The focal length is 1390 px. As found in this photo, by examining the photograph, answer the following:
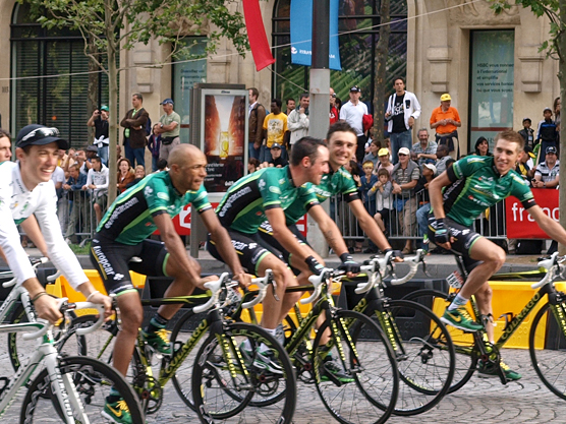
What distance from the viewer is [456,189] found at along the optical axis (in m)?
10.3

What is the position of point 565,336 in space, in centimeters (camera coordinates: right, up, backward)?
(190, -84, -943)

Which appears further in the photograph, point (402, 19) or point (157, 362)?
point (402, 19)

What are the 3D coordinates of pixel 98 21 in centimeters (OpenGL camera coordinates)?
(-312, 321, -2350)

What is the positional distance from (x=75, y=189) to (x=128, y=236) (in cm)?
1474

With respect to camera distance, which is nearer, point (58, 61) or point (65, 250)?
point (65, 250)

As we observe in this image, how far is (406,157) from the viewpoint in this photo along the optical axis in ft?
69.2

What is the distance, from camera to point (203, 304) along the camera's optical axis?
8.09 meters

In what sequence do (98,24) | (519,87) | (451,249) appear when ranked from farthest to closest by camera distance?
(519,87) → (98,24) → (451,249)

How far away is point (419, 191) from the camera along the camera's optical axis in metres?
20.8

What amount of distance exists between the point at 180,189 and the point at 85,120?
89.6 ft

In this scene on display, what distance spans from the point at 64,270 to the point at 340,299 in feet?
20.0

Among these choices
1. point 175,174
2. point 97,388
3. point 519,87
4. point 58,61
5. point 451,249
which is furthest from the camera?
point 58,61

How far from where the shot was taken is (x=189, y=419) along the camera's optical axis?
9014 millimetres

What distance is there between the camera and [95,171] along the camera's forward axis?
2334cm

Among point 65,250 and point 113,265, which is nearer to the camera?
point 65,250

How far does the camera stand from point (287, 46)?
3157cm

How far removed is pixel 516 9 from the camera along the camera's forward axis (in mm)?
28660

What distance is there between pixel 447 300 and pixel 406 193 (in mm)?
10444

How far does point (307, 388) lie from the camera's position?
9997 mm

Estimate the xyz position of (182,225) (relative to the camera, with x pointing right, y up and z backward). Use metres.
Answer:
(-1.54, -0.20, -21.34)

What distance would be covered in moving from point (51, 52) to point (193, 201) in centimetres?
2787

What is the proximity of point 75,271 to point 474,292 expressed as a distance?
395 cm
